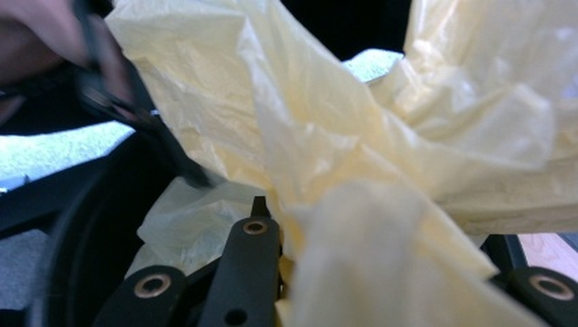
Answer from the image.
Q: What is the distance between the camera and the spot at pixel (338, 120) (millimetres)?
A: 130 millimetres.
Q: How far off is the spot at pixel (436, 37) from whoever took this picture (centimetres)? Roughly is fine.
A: 15 centimetres.
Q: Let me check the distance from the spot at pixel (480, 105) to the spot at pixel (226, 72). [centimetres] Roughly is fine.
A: 11 centimetres.
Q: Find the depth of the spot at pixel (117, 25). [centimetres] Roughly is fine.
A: 12 centimetres.
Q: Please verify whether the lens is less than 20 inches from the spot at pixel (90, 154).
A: No.
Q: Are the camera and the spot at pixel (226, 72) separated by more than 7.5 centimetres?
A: Yes.
